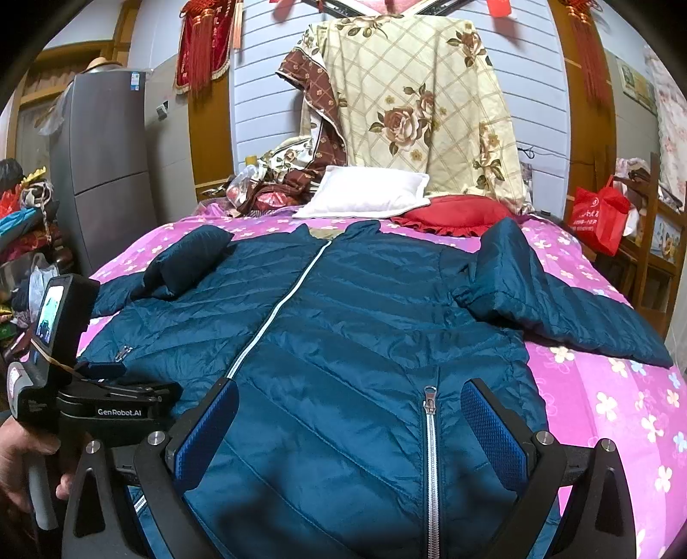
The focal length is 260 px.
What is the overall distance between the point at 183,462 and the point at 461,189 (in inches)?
48.47

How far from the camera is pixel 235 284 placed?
1.262ft

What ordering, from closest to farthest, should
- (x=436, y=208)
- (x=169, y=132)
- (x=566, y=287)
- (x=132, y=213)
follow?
1. (x=566, y=287)
2. (x=436, y=208)
3. (x=132, y=213)
4. (x=169, y=132)

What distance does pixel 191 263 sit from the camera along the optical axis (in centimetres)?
37.5

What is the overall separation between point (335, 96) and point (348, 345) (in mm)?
1078

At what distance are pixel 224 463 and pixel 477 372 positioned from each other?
0.688 feet

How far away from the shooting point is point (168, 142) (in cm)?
123.0

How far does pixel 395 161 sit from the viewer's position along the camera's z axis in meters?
0.97

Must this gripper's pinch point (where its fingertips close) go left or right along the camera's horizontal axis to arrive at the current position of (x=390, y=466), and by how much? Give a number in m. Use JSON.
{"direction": "right", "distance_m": 0.028}

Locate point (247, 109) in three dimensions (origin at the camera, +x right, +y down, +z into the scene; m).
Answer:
(-0.531, -1.058, 1.069)

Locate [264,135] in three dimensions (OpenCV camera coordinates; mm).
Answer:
(-430, -892, 1142)

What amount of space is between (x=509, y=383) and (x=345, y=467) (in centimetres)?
15.0

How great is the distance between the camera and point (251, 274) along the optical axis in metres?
0.41

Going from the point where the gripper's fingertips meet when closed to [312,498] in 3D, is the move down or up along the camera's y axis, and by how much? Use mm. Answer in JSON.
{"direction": "down", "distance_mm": 77}

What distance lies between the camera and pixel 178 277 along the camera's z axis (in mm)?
350

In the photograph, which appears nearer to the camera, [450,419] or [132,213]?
[450,419]

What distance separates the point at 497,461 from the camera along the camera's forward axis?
70mm

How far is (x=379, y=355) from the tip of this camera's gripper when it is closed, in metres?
0.11

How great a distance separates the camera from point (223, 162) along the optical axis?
1238mm

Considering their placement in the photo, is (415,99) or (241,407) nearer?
(241,407)

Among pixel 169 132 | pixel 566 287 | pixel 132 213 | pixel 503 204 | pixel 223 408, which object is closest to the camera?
pixel 223 408

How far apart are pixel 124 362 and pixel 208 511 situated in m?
0.22

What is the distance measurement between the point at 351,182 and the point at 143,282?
74.5cm

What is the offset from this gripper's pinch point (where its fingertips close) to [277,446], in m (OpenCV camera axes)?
(-0.047, 0.058, 0.026)

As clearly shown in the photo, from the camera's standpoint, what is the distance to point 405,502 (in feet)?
0.40

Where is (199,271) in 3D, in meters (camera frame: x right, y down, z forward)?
(-0.248, -0.057, 0.399)

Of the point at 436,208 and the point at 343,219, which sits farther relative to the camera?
the point at 343,219
